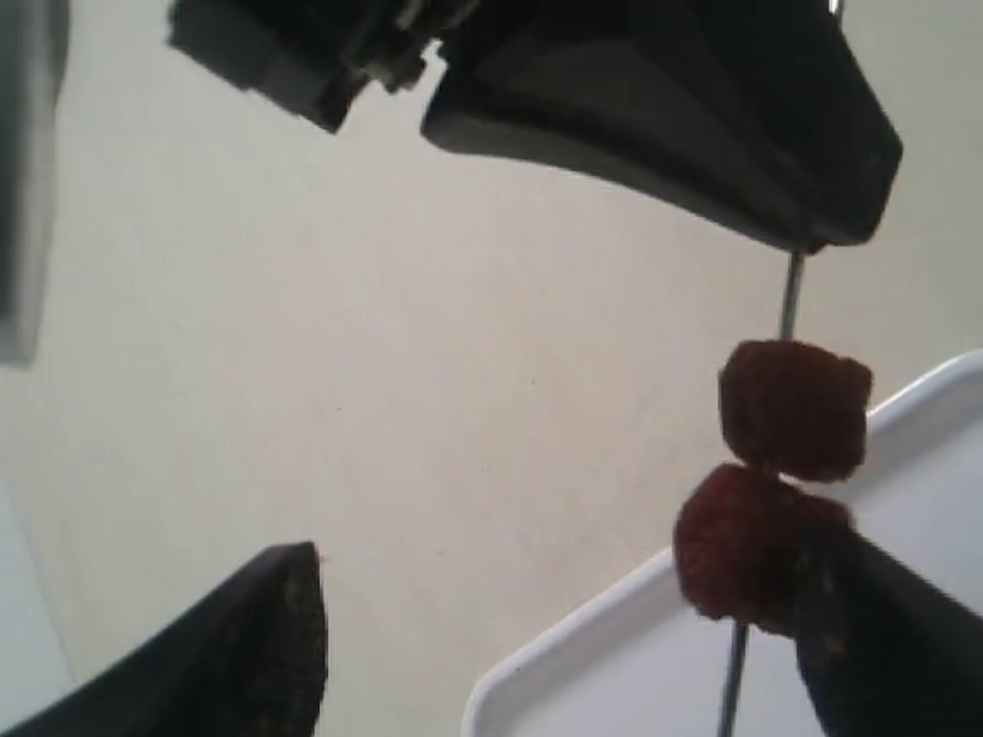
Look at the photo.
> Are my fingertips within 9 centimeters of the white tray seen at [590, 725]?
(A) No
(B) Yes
(A)
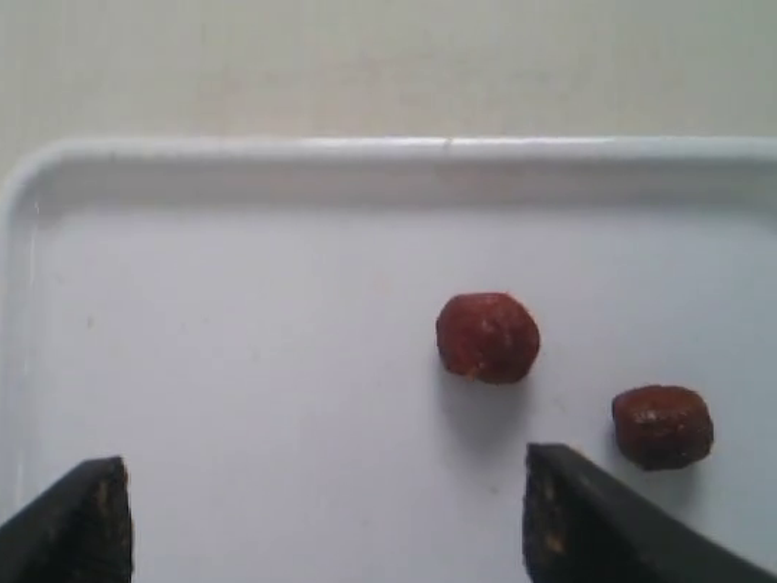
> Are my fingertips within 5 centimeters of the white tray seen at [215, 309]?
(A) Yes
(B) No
(B)
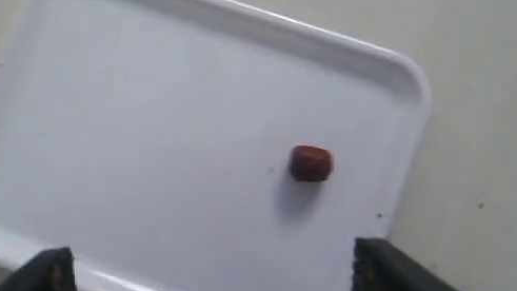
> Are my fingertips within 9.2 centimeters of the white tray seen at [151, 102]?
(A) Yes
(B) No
(B)
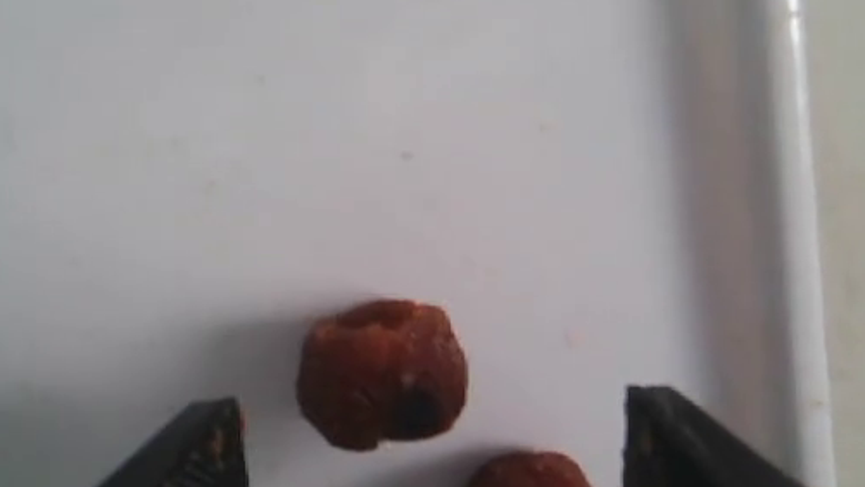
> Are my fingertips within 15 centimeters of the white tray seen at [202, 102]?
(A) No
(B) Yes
(B)
